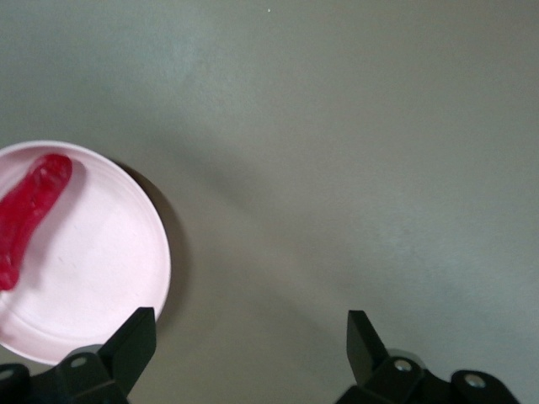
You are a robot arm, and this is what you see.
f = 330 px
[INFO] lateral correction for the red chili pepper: left
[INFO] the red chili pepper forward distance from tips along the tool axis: 0.10 m
